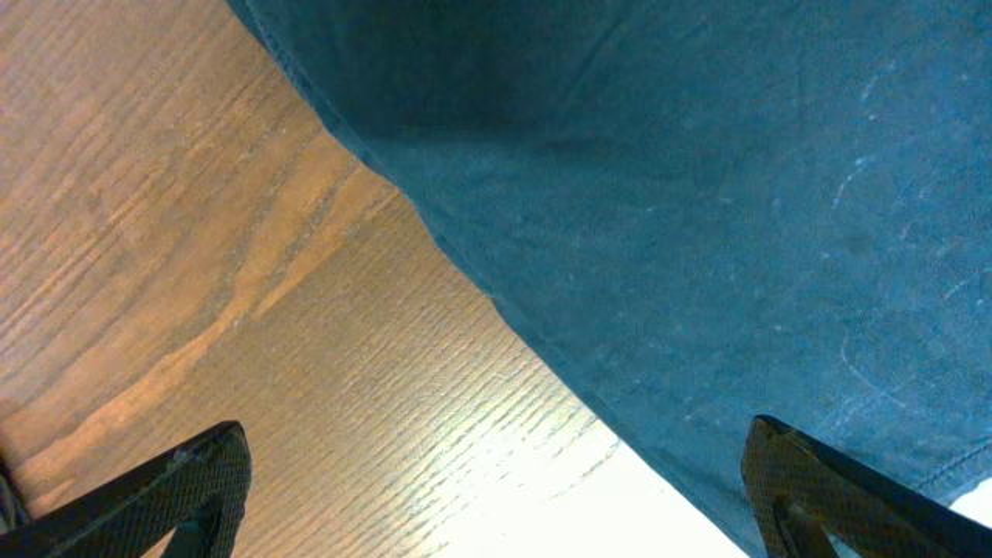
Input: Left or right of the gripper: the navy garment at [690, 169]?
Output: right
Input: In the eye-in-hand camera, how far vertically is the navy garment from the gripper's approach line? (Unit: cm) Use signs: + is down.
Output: -2.2
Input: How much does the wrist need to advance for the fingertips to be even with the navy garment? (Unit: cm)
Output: 15.0
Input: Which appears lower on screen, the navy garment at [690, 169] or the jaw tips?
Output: the jaw tips
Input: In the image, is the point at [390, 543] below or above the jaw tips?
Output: below
